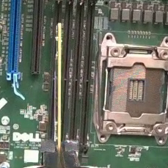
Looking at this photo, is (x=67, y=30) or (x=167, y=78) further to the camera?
(x=167, y=78)

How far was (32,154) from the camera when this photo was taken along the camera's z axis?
27.5 centimetres

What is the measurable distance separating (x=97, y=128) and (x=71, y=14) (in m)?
0.110

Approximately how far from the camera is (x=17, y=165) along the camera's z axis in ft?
0.899

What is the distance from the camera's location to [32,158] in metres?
0.276

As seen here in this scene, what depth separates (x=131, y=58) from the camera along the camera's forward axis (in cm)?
27.4

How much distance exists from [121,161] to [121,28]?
0.126m

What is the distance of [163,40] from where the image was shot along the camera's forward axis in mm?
280

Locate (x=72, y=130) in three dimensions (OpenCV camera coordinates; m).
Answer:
(-0.011, 0.043, 0.275)

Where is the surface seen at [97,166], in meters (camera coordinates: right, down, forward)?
(0.012, 0.078, 0.286)

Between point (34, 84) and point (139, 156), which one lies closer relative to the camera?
point (34, 84)

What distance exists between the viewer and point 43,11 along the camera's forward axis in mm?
259

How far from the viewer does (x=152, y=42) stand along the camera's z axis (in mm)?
280

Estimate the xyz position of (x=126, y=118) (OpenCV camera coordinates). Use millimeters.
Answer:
(38, 32, 280)

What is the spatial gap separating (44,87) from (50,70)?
0.055 feet

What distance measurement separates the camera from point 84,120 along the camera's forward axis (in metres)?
0.276

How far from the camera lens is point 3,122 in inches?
10.46

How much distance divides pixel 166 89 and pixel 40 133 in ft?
0.415

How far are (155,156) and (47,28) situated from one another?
0.527 feet

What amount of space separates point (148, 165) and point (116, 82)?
87mm
